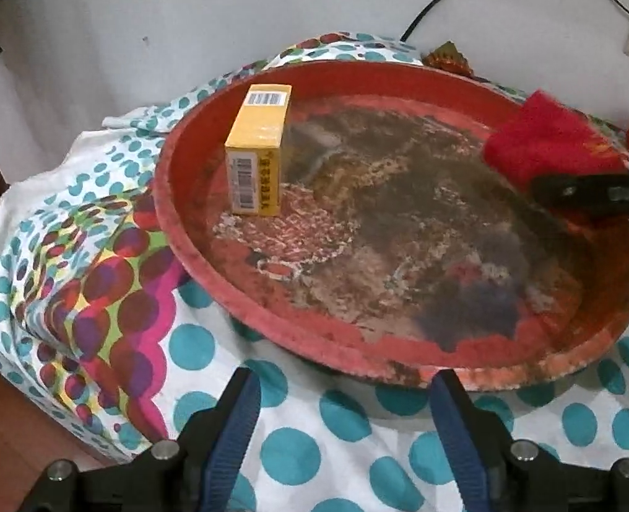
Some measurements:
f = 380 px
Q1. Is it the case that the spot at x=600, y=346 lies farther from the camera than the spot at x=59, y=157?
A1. no

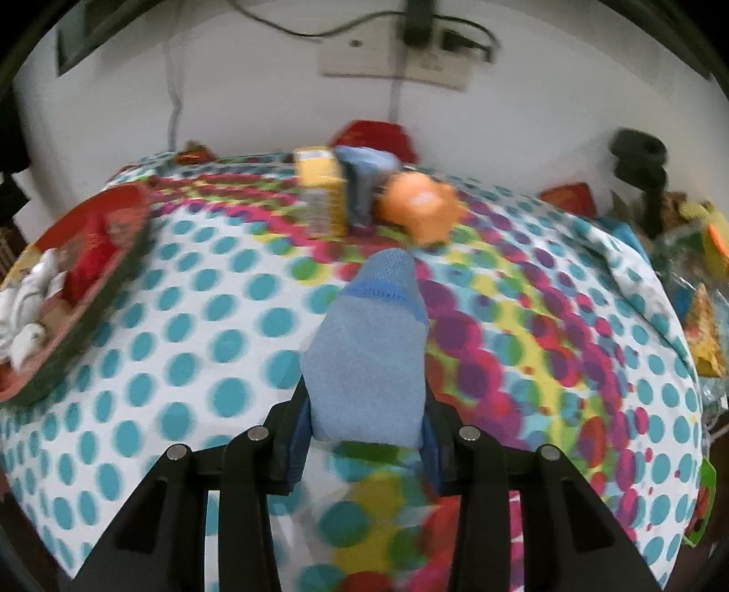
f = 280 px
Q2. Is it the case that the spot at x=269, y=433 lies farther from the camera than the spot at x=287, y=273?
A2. no

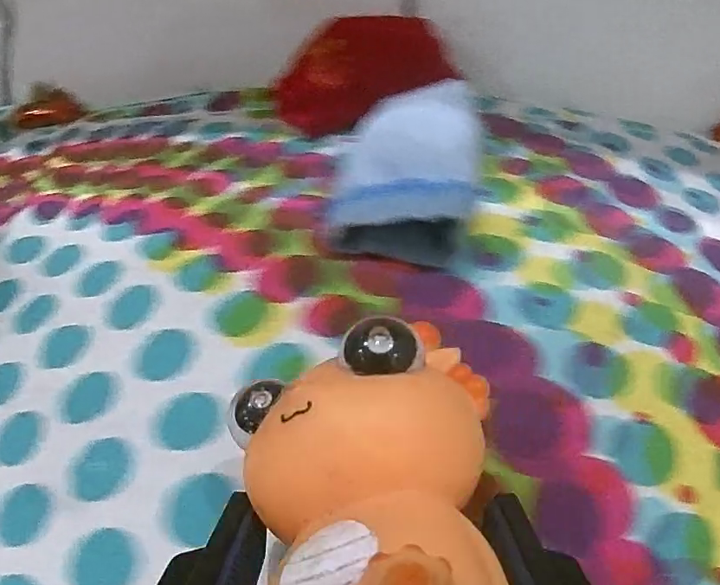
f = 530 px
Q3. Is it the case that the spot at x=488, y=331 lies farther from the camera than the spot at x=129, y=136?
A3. no

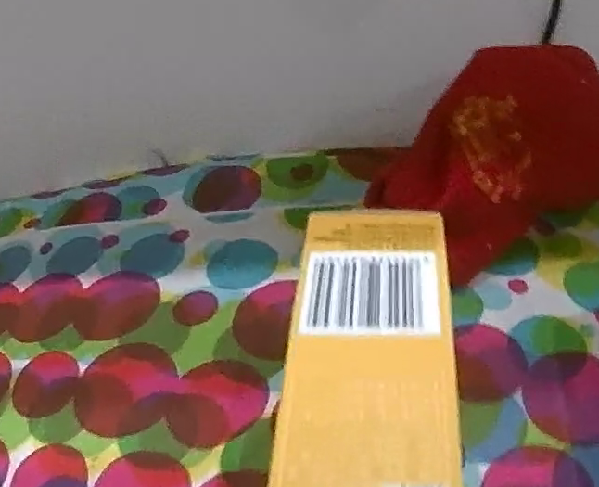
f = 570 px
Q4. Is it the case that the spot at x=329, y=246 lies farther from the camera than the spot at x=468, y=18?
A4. no

